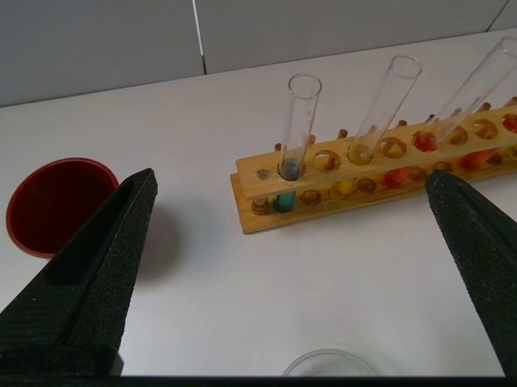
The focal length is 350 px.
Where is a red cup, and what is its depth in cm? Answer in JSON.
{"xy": [66, 188], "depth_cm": 29.4}
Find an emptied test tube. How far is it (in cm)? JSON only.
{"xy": [303, 84], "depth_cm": 19.8}
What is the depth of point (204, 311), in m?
0.31
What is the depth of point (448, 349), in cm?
30.6
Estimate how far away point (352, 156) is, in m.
0.28
